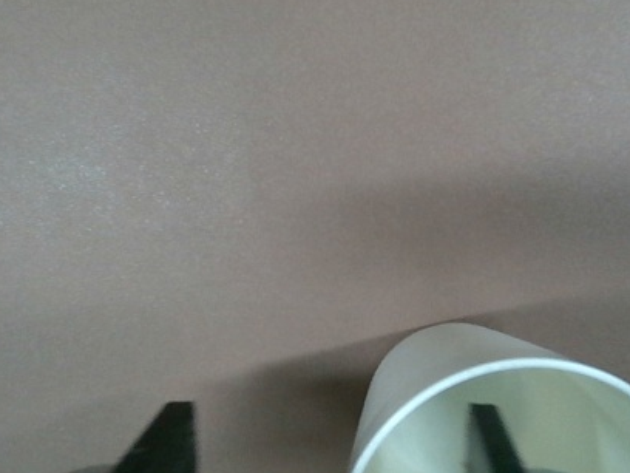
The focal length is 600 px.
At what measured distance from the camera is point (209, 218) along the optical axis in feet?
0.655

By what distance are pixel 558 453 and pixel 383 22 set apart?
6.04 inches

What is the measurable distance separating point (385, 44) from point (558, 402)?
0.433ft

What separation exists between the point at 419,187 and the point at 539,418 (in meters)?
0.088

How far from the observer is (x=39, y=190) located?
0.202 m

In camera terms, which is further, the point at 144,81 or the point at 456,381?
the point at 144,81

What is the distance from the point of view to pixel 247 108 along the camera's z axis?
0.197 m

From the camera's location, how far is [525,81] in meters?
0.191

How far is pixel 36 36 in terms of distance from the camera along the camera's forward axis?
0.198 m

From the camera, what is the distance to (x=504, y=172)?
0.635 ft

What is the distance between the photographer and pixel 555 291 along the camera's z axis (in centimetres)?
19.6

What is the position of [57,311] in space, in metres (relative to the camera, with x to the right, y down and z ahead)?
(-0.084, 0.024, 0.205)

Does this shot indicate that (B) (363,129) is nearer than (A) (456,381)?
No

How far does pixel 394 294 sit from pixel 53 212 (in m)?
0.115

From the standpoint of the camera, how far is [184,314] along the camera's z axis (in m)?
0.203

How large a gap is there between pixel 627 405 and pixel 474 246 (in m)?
0.071

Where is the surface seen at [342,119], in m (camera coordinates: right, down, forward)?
(0.009, -0.038, 0.195)

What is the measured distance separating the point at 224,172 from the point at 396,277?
6.6 cm

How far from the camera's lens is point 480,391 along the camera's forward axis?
0.199 m

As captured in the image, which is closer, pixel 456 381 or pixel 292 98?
pixel 456 381

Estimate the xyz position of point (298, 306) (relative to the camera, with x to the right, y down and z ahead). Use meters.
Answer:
(-0.005, 0.023, 0.200)
